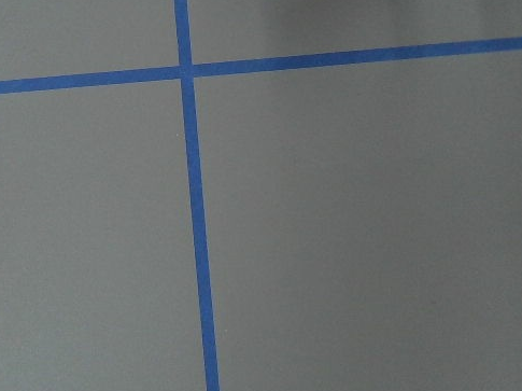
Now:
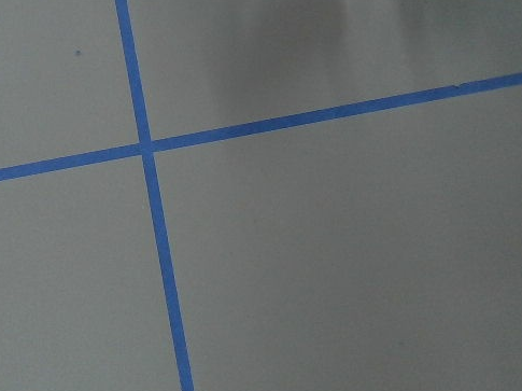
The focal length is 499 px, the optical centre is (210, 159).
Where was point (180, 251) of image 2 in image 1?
[212, 185]
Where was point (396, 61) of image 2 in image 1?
[467, 4]
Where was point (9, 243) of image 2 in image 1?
[32, 159]
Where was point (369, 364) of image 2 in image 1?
[397, 319]
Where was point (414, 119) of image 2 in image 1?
[478, 68]
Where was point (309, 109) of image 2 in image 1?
[366, 46]
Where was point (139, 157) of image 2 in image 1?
[177, 81]
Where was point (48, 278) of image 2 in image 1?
[72, 199]
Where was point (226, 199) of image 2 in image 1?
[267, 135]
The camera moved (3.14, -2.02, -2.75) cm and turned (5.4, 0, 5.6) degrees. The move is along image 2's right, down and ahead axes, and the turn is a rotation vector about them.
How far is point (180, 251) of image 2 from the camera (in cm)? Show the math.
In image 1: (212, 185)
Lens distortion: small
Corrected for the turn = (212, 185) rotated by (-5.4, 0, -5.6) degrees = (217, 232)
Parallax in x = 217 - 180 = 37 px
Pixels from centre = 217 - 210 = 7 px
Depth = (focal length * move right - pixels from centre * move ahead) / parallax = (499 * 3.14 - 7 * (-2.75)) / 37 = (1566.86 - (-19.25)) / 37 = 1586.11 / 37 = 42.9 cm
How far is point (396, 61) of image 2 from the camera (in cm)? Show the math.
In image 1: (467, 4)
Lens distortion: small
Corrected for the turn = (467, 4) rotated by (-5.4, 0, -5.6) degrees = (447, 31)
Parallax in x = 447 - 396 = 51 px
Pixels from centre = 447 - 210 = 237 px
Depth = (focal length * move right - pixels from centre * move ahead) / parallax = (499 * 3.14 - 237 * (-2.75)) / 51 = (1566.86 - (-651.75)) / 51 = 2218.61 / 51 = 43.5 cm
